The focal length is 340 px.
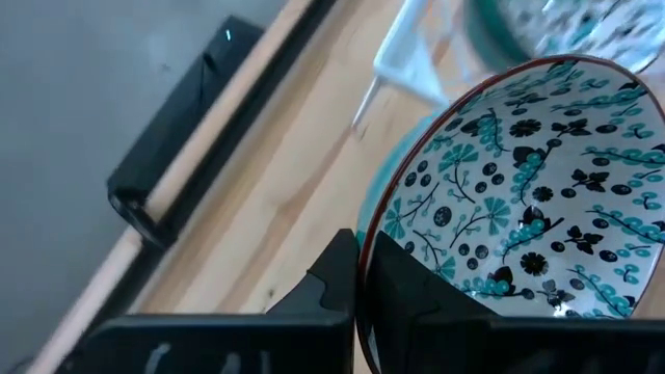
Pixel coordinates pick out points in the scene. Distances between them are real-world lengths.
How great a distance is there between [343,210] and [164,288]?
0.657 feet

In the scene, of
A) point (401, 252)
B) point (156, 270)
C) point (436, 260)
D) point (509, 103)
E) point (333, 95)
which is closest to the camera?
point (401, 252)

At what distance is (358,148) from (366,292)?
0.298 metres

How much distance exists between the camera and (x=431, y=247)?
0.140 m

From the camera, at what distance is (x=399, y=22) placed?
23.9 cm

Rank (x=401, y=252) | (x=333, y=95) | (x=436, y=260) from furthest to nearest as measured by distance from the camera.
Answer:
(x=333, y=95) > (x=436, y=260) > (x=401, y=252)

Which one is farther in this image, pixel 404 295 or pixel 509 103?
pixel 509 103

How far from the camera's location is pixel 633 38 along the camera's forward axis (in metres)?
0.200

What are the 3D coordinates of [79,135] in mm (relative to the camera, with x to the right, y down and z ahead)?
(-854, -182, 1112)

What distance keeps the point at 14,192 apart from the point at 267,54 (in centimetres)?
119.2

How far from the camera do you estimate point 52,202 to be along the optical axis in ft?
3.530

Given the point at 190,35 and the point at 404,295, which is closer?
the point at 404,295

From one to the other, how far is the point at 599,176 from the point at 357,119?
0.271m

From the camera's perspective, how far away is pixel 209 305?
0.343 metres

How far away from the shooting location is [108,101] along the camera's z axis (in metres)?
1.136

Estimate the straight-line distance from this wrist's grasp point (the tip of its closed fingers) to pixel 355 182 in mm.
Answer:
268

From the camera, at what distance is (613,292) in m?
0.136

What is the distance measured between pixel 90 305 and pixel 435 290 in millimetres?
377

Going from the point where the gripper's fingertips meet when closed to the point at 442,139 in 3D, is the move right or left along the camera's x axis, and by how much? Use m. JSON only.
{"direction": "right", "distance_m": 0.029}

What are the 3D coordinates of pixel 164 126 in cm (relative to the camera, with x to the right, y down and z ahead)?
(-34.1, -12.7, 66.9)

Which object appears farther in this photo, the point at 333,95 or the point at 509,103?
the point at 333,95

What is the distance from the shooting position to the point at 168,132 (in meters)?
0.665

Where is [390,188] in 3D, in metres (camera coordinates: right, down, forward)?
(0.014, 0.000, 0.085)

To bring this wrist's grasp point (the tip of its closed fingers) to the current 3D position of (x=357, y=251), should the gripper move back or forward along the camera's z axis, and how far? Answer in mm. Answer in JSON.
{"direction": "back", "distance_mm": 22}

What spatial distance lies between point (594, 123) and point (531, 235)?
5.2 cm

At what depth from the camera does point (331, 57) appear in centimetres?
38.8

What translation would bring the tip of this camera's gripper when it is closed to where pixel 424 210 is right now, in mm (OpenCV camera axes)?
(26, -11, 25)
